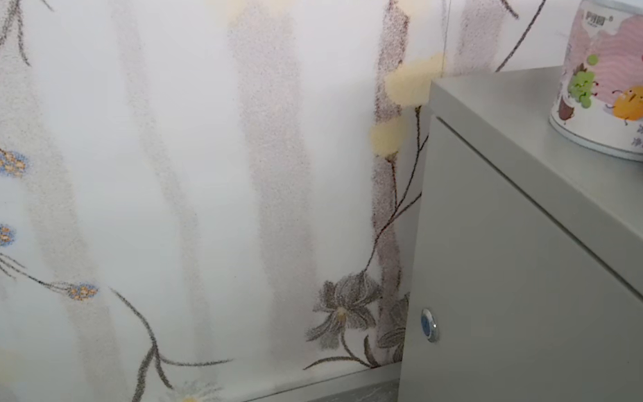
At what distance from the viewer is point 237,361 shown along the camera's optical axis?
1.713 ft

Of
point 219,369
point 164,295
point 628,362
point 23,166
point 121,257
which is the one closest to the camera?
point 628,362

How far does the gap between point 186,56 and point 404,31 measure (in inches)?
7.32

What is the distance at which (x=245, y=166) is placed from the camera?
1.380 ft

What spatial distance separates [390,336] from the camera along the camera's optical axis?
581 mm

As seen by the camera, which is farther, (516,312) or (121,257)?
(121,257)

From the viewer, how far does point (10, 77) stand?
1.076 feet

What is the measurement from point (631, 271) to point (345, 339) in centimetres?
41.1

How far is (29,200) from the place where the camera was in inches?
14.62

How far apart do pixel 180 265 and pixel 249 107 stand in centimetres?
16.0

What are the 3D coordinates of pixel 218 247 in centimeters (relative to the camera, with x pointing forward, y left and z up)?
(44.9, 10.1, -4.3)

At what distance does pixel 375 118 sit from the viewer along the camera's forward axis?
0.441m

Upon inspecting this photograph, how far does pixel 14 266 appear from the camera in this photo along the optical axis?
0.391m

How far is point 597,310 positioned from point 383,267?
0.331 meters

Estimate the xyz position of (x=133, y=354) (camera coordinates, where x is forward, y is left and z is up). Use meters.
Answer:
(0.473, 0.196, -0.150)

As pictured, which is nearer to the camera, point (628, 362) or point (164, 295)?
point (628, 362)

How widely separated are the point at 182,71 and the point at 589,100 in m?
0.280

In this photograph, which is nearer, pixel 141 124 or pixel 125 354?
pixel 141 124

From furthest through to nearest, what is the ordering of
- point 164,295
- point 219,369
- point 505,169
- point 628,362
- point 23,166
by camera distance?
point 219,369 > point 164,295 > point 23,166 > point 505,169 > point 628,362

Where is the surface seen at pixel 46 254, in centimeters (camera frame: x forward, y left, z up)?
(39.6, 24.0, -4.4)

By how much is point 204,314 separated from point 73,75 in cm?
24.9

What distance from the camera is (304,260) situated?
48.9 centimetres

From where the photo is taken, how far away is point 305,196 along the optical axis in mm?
455
